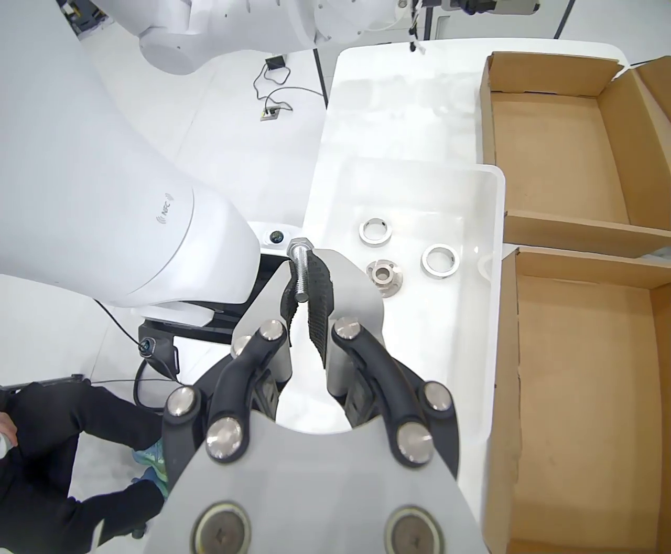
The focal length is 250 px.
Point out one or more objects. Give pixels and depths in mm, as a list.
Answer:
- threaded bolt (299, 270): 128 mm

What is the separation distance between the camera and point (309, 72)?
1443mm

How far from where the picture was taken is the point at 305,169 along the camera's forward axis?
1.230 m

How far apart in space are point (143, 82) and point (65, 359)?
2155 mm

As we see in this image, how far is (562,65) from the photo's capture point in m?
0.364

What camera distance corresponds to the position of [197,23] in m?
0.364

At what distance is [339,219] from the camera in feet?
1.303

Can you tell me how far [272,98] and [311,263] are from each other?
169.6cm

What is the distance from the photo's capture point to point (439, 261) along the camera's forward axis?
13.96 inches

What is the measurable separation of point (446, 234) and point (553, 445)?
28.3cm

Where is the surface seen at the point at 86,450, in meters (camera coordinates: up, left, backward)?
(-0.853, 1.104, -1.094)

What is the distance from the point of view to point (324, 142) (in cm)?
46.0

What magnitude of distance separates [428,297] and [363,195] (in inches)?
7.29

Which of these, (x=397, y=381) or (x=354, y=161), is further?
(x=354, y=161)

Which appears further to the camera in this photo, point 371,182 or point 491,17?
point 491,17

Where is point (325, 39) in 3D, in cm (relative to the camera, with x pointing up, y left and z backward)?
(33.6, -0.5, -34.9)

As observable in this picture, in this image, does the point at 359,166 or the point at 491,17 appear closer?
the point at 359,166

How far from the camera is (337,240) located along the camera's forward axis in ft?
1.316
